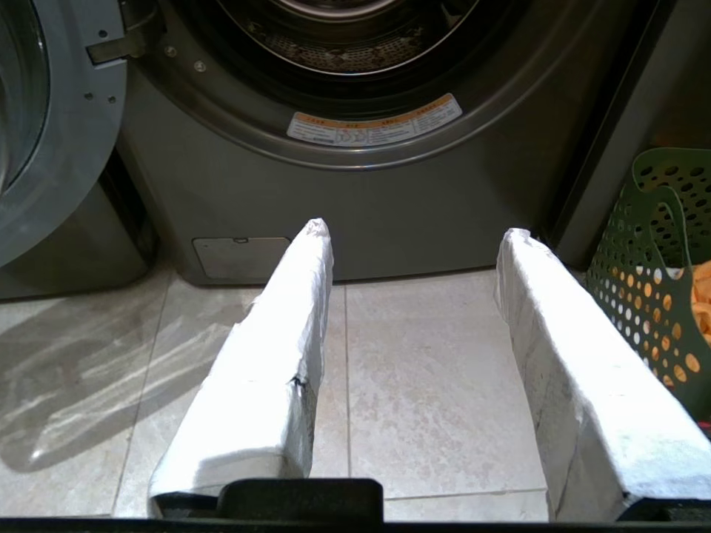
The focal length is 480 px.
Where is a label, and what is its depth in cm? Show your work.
Location: (317, 130)
Opposite edges: (288, 135), (462, 113)
Size in the image = √((462 − 288)² + (135 − 113)²) = 175 px
Physical size ≈ 23.5 cm
Distance = focal length × physical size ÷ size in the image = 480 × 23.5 ÷ 175 = 64.5 cm
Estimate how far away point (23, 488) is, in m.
0.68
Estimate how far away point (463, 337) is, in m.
0.84
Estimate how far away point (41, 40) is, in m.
0.44
